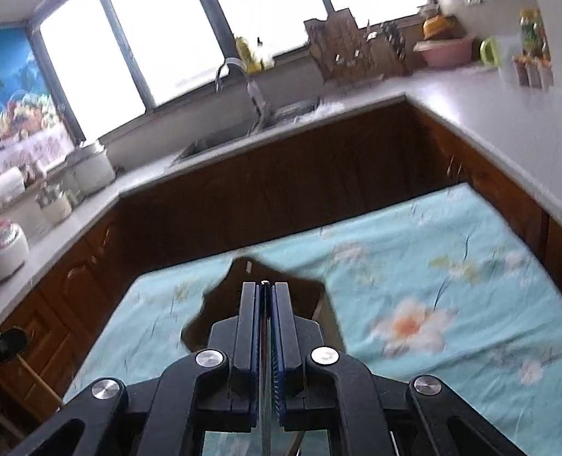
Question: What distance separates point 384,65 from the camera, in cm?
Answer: 148.8 cm

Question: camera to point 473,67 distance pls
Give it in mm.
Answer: 1194 mm

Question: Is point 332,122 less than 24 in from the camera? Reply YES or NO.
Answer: NO

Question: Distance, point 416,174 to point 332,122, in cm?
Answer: 43.4 cm

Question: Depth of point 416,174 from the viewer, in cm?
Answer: 136.5 cm

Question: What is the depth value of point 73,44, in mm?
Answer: 1799 mm

